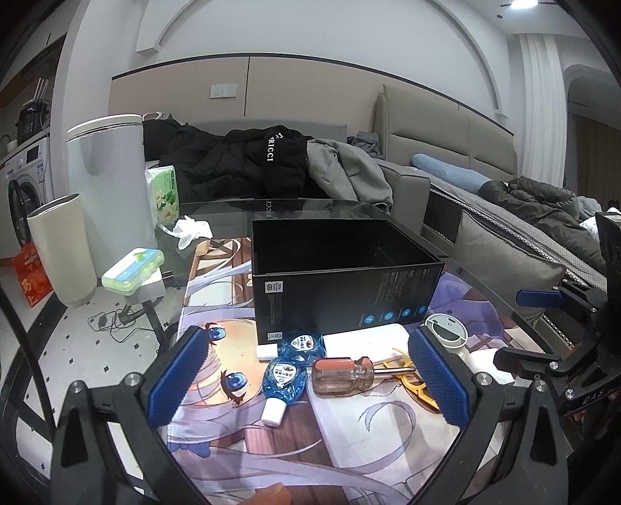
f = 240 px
**Question:** Could you estimate how far the flat white box near (369, 340) is from the camera? Answer in a sentence.
**Answer:** The camera is 20.4 cm from the flat white box near (369, 340).

**Question:** distance from camera to the open black box near (342, 279)? Answer in a sentence.
**Answer:** Its depth is about 18.1 cm.

**Question:** Find the distance between the screwdriver near (344, 375) and the camera. Tell me briefly.
**Answer:** About 15.1 cm.

**Question:** For the point at (360, 61) and the point at (460, 271), which is farther from the camera? Answer in a sentence.
**Answer:** That would be the point at (360, 61).

**Question:** Depth estimate for the point at (336, 318), please. Tell me briefly.
**Answer:** About 20.1 cm.

**Question:** What's the camera's distance to the point at (378, 228)? Answer in a sentence.
**Answer:** Its depth is about 30.5 cm.

**Question:** In terms of depth, which comes first from the camera: the point at (404, 79) or the point at (118, 170)? Answer in a sentence.
**Answer:** The nearer one is the point at (118, 170).

**Question:** Could you work out the distance between the flat white box near (369, 340) and the screwdriver near (344, 375)? Tell me briefly.
**Answer:** Best guess: 6.1 cm.

